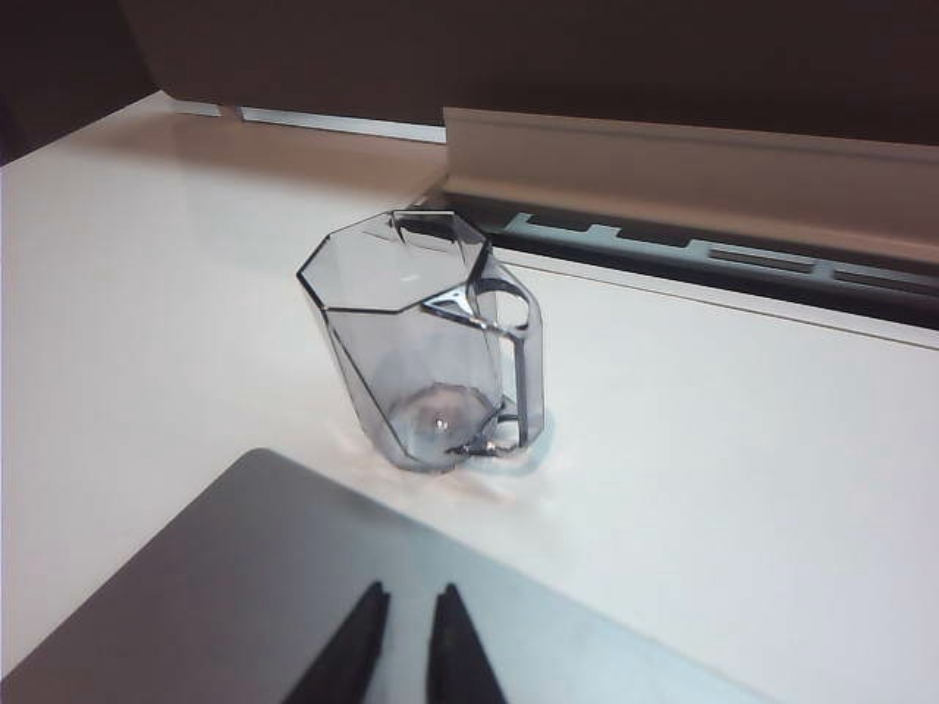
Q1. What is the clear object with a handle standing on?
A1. A white surface

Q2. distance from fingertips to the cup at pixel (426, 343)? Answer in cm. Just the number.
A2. 16.7

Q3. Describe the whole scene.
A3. A clear, faceted cup with a handle stands on a white surface. A flat grey panel with a rounded corner lies in front of it, with two dark gripper tips above the panel at the bottom of the view. Behind the cup are a beige strip, a slotted metal piece and a dark panel.

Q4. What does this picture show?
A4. It shows a transparent, angular cup with a handle on a white surface, seen from above a gripper's two dark fingertips.

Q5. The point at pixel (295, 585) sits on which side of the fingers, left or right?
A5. left

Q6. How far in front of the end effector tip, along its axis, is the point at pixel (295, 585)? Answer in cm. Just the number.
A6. 10.8

